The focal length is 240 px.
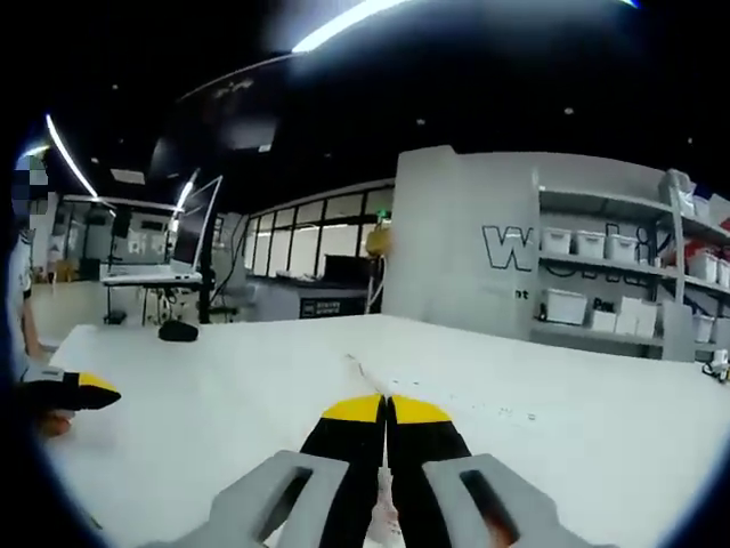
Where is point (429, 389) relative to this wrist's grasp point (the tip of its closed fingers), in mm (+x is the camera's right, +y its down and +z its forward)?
(74, 119, 239)

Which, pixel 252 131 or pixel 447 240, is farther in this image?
pixel 447 240

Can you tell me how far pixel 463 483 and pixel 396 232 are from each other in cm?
291.2

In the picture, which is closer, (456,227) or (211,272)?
(211,272)

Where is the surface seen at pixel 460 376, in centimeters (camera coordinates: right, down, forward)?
(16.3, 18.1, 43.4)

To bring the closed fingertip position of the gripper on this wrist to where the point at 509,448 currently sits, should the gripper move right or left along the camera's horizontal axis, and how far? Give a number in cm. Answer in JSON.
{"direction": "right", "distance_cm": 13.8}

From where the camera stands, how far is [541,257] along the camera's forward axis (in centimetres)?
160.8

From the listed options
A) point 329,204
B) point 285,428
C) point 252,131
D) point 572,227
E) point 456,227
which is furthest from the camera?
point 329,204

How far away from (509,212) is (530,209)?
10.08 inches

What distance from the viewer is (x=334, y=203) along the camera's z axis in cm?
424.1

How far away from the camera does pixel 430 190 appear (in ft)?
8.755

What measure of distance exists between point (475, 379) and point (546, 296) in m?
1.859

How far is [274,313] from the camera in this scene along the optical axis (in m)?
2.286

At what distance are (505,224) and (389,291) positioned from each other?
61.20 inches

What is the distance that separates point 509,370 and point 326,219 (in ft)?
14.061

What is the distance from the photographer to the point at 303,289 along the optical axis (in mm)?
2155

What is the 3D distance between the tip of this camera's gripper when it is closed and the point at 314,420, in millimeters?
183

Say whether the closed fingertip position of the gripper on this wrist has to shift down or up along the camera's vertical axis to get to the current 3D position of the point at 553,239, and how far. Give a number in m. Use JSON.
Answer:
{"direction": "up", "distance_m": 0.438}

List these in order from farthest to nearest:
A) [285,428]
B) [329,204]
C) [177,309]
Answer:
1. [329,204]
2. [177,309]
3. [285,428]

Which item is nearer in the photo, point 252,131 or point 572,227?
point 252,131

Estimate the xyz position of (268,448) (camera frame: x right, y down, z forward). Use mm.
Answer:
(-108, 161, 180)

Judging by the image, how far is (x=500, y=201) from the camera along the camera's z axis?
90.06 inches

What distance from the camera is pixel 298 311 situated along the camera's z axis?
2.103 m

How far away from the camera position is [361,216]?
3898 mm

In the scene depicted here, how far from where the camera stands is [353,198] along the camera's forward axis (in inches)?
158.11

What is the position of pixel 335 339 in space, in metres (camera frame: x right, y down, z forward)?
(-0.112, 0.146, 0.626)

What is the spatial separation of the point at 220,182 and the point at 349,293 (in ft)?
7.235
